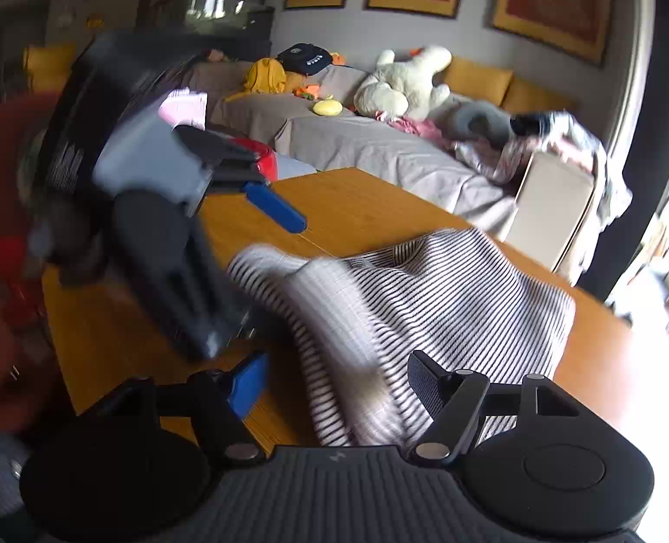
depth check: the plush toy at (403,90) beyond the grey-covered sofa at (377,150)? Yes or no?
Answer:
yes
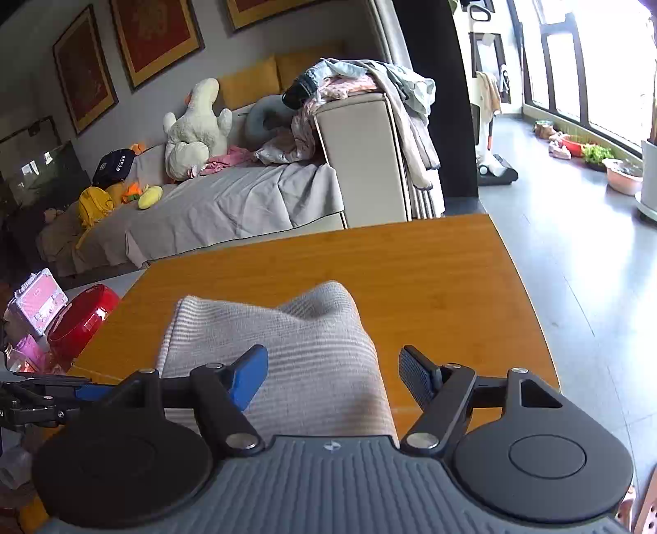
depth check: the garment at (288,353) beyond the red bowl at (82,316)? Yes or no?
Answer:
no
